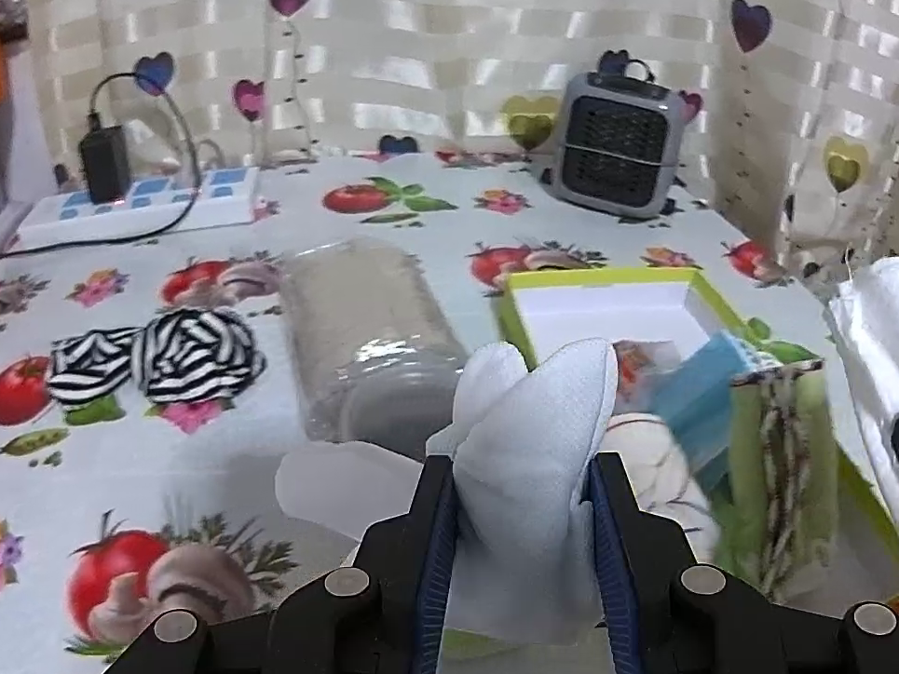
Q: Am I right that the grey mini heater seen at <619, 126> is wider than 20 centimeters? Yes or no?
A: no
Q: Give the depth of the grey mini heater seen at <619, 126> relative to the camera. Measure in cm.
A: Estimated at 50.6 centimeters.
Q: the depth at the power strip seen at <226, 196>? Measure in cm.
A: I'd estimate 46.2 centimeters.
